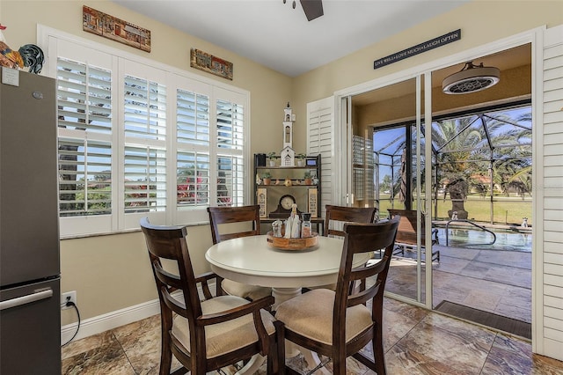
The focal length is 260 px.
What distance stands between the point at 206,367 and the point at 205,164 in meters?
2.11

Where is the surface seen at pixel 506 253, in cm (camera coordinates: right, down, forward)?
(318, 93, 371)

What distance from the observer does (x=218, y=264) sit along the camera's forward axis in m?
1.48

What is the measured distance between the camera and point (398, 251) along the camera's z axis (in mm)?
3105

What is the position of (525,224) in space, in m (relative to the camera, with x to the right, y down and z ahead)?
(2.64, 0.40, 2.83)

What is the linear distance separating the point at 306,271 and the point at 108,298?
196 cm

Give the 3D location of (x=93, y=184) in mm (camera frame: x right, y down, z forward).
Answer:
(-1562, -26, 2176)

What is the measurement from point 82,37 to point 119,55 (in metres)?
0.27

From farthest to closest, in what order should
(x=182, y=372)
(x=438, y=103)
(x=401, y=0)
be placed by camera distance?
(x=438, y=103), (x=401, y=0), (x=182, y=372)

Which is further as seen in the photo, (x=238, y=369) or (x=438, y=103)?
(x=438, y=103)

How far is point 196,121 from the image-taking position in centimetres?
284

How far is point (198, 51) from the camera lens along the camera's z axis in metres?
2.85

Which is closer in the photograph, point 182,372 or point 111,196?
point 182,372

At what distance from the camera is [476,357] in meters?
1.89

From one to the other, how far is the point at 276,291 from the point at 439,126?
2491 millimetres

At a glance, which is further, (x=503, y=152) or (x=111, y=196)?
(x=503, y=152)

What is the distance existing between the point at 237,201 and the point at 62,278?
5.74 feet

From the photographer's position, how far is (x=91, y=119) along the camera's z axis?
216cm

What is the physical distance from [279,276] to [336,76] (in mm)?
2834

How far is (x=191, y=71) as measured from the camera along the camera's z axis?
9.24 ft

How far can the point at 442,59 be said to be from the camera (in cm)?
245

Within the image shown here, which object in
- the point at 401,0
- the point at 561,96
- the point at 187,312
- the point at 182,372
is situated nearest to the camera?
the point at 187,312

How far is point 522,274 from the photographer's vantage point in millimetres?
3471
